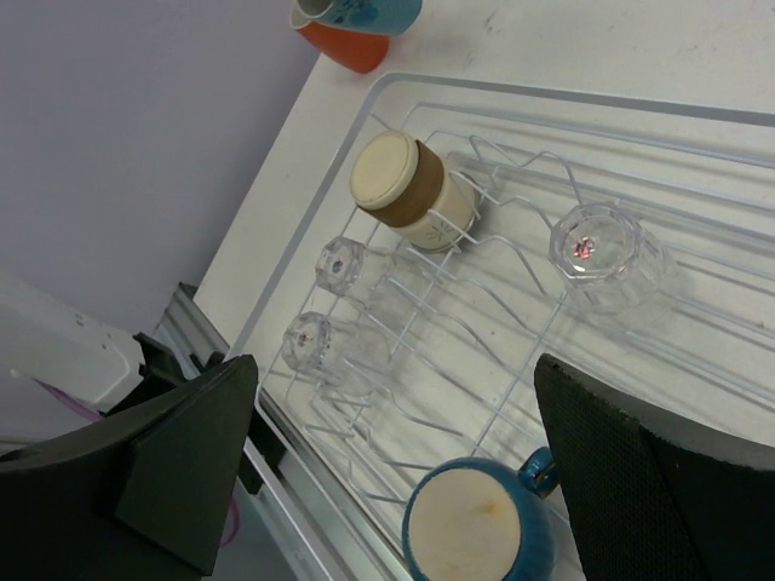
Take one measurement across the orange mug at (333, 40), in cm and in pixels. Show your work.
Actual size ≈ 11.4 cm
Edges: (291, 25), (383, 58)
Size in pixels = √((383 - 291)² + (58 - 25)²) = 98 px
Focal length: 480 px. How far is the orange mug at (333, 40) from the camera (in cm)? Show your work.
Depth = focal length · actual size / size in pixels = 480 · 11.4 / 98 = 55.8 cm
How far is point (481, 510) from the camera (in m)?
0.246
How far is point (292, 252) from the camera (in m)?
0.574
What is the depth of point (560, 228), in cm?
26.4
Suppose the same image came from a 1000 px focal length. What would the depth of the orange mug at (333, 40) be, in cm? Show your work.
Depth = focal length · actual size / size in pixels = 1000 · 11.4 / 98 = 116.3 cm
